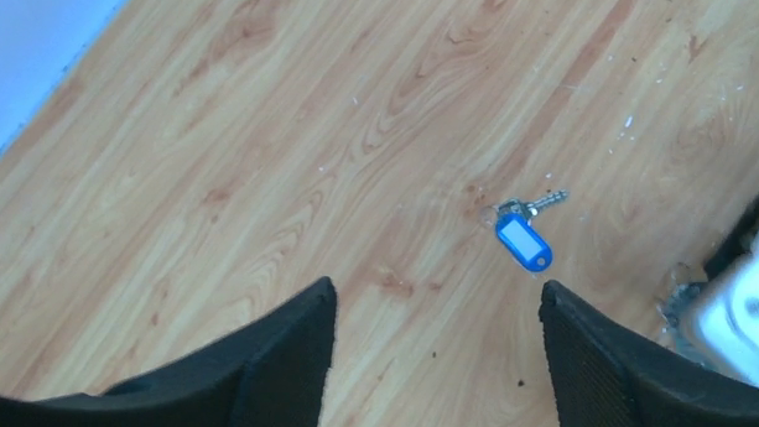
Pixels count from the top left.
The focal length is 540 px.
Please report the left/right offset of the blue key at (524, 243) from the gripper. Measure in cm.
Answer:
right by 5.9 cm
